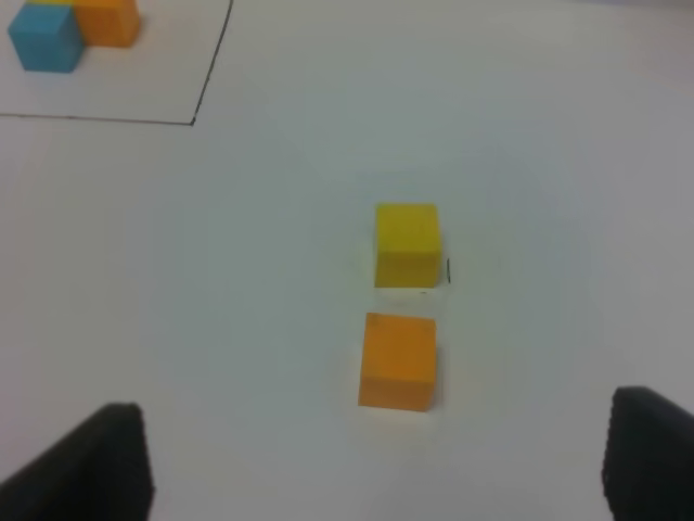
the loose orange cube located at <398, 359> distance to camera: 14.0 inches
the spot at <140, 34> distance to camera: 23.8 inches
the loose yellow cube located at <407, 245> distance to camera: 15.9 inches
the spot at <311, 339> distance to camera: 15.9 inches
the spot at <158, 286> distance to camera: 16.8 inches
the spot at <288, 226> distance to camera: 18.2 inches
